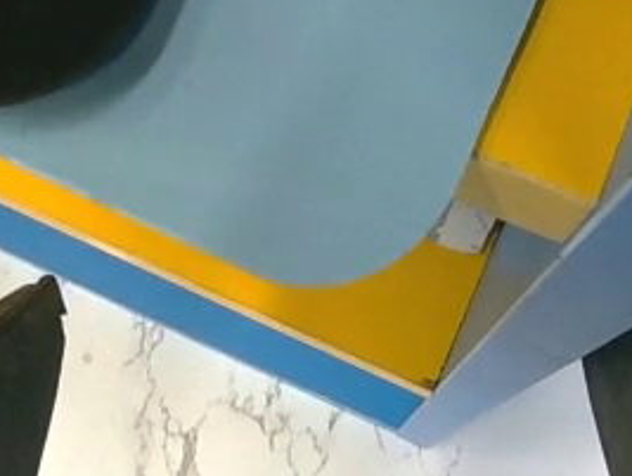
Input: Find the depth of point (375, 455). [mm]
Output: Approx. 343 millimetres.
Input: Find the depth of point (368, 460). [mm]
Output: Approx. 342 millimetres.
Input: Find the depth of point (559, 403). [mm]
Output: Approx. 346 millimetres.
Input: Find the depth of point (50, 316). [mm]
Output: Approx. 149 millimetres.
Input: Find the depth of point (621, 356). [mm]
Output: Approx. 133 millimetres.
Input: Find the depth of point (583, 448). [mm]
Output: Approx. 341 millimetres.
